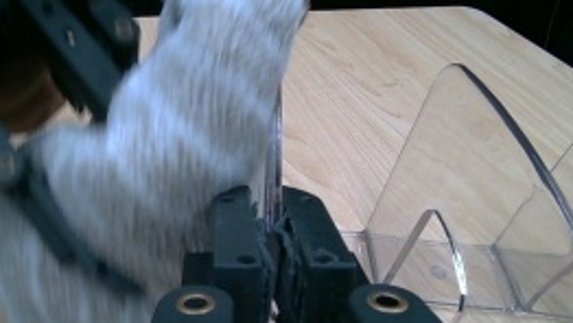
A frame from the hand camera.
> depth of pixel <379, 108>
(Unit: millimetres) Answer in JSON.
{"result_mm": 414}
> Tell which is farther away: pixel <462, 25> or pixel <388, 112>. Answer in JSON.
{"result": "pixel <462, 25>"}
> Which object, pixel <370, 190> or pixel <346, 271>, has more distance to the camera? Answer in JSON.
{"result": "pixel <370, 190>"}
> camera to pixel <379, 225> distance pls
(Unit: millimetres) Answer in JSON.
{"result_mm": 294}
